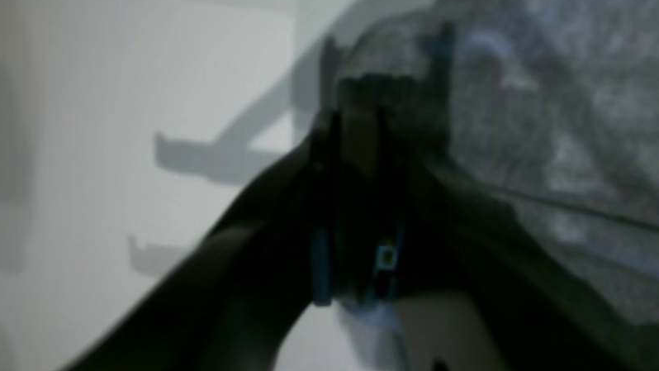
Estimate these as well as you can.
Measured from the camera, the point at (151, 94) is 0.166 m away.
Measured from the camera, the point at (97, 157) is 0.177 m away.
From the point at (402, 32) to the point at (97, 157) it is 0.126 m.
